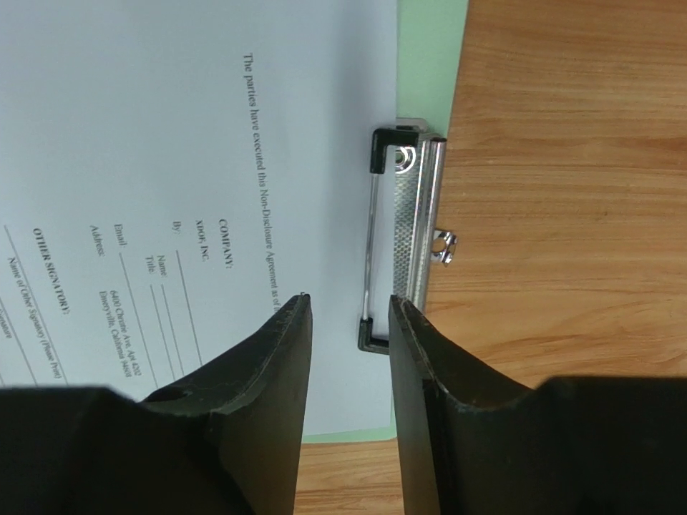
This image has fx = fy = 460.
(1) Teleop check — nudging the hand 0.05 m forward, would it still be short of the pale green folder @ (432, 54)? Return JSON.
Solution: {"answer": true}
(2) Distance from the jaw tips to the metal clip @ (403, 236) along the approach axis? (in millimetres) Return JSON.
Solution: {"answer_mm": 42}
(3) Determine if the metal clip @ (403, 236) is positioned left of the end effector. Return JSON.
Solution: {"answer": false}
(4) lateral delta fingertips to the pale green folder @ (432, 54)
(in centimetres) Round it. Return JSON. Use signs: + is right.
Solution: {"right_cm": 3}
